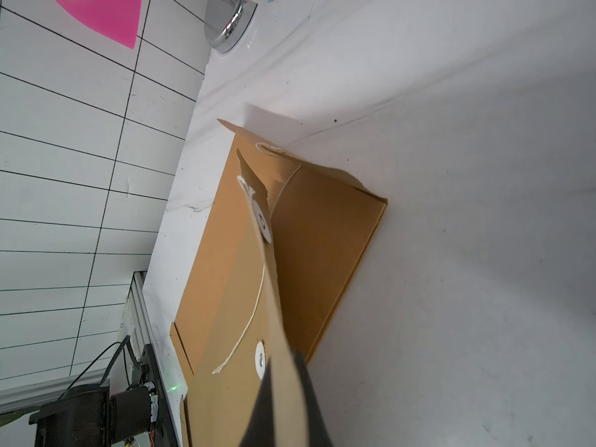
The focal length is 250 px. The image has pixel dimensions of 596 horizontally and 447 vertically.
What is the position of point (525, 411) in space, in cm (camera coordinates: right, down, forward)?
(10.5, 8.1, 12.2)

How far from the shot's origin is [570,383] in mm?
114

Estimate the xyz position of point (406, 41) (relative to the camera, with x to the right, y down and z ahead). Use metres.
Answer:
(0.077, -0.122, 0.184)

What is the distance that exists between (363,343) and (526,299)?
0.095 m

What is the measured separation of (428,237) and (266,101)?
233 mm

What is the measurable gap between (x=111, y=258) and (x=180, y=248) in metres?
0.258

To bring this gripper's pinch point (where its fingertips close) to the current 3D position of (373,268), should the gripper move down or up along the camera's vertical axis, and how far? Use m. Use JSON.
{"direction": "up", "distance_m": 0.021}

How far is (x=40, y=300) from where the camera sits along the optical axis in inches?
19.64

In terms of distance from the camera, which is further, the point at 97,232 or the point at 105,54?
the point at 97,232

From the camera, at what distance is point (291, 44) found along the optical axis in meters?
0.278

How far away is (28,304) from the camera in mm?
489

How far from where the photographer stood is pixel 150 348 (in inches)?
18.23

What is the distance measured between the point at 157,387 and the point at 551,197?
52.5 cm

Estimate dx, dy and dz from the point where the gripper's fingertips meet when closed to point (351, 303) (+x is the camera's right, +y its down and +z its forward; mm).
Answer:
(44, 5, 93)

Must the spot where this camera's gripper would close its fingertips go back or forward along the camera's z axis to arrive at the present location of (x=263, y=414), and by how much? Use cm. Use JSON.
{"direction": "back", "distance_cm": 3.0}

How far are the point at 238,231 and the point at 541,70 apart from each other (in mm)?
274

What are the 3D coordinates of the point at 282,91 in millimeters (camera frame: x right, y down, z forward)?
(-19, -139, 280)

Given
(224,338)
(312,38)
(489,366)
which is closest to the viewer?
(489,366)

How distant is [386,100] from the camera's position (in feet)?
0.620

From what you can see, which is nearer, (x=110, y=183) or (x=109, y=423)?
(x=109, y=423)

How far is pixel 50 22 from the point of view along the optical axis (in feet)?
1.203

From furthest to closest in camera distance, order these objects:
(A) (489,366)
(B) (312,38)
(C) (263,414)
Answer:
(B) (312,38) > (A) (489,366) > (C) (263,414)

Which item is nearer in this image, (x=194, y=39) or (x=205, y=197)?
(x=205, y=197)

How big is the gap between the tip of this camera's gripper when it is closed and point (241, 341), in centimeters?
18.8

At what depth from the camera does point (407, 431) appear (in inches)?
6.08

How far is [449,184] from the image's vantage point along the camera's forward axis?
0.506 feet

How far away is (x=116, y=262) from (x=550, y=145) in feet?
2.350
